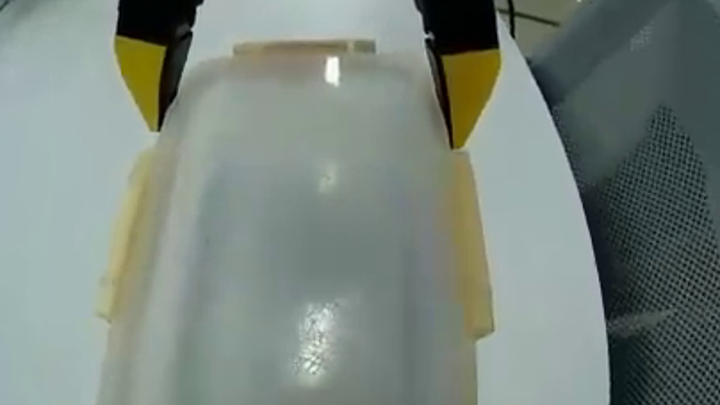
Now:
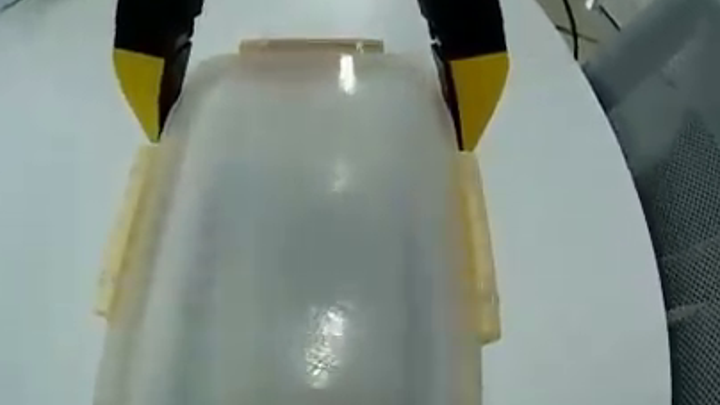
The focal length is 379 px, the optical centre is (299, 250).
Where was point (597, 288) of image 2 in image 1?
[507, 304]
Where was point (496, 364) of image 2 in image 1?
hidden
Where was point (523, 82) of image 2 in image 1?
hidden
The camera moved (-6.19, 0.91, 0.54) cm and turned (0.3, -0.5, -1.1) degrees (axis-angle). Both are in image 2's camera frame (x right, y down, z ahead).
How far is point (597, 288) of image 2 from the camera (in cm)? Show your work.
Match in image 1: (507, 304)
Lens distortion: too large to triangulate
Depth ≈ 16.3 cm
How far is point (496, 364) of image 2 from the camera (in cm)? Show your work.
Match in image 1: hidden, so can't triangulate
Depth ≈ 15.5 cm
